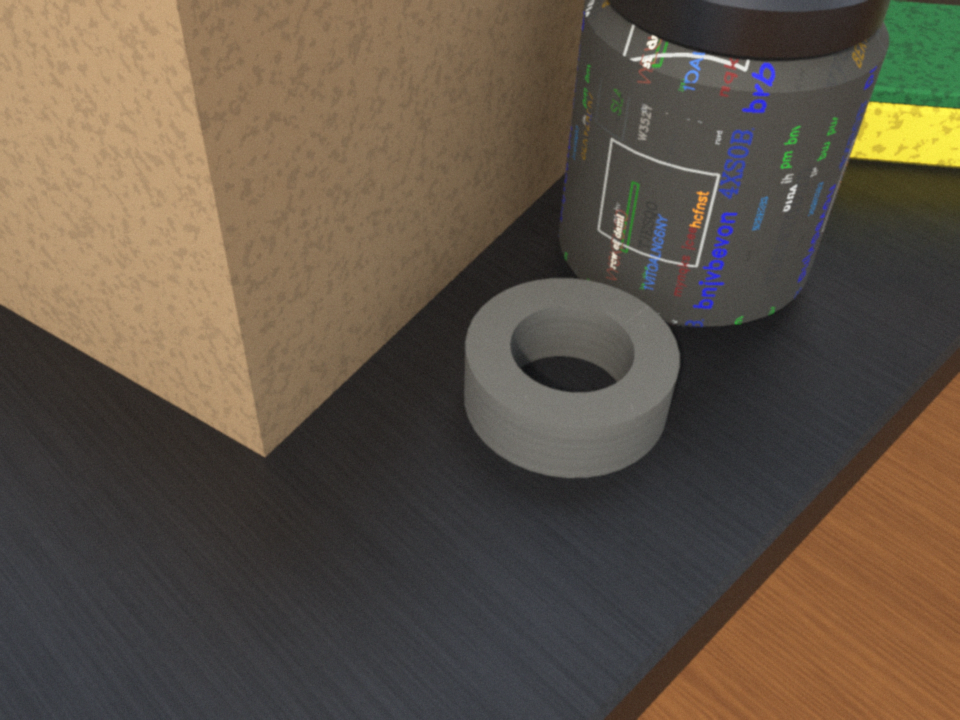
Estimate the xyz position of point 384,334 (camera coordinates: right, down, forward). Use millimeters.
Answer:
(-27, -7, 273)

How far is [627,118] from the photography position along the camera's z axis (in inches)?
9.58

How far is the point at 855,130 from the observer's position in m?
0.249

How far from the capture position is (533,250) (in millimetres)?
308

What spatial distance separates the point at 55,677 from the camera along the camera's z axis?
202 millimetres

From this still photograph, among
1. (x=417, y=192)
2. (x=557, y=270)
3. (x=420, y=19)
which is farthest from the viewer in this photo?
(x=557, y=270)

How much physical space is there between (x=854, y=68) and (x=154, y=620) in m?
0.204

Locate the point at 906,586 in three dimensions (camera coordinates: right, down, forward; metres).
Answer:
(0.475, 0.253, 1.085)

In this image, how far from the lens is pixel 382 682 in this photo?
0.669 ft

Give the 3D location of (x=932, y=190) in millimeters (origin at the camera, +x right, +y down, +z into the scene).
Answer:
(157, -59, 339)

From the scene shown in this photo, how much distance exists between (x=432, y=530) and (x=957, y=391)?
1254mm

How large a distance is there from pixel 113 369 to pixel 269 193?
0.300 feet

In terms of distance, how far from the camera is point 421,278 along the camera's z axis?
0.279m

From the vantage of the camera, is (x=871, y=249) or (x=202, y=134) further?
(x=871, y=249)

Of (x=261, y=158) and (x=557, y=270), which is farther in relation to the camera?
(x=557, y=270)

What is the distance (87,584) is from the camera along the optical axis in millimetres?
218

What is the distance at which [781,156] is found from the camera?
23.8cm

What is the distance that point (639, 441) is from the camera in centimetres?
24.2

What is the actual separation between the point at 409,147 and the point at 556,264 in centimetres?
7.6

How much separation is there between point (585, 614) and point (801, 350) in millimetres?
110

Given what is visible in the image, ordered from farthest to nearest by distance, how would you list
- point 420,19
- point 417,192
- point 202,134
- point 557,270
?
1. point 557,270
2. point 417,192
3. point 420,19
4. point 202,134

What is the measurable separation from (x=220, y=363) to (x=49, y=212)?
0.180ft

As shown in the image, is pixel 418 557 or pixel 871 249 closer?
pixel 418 557
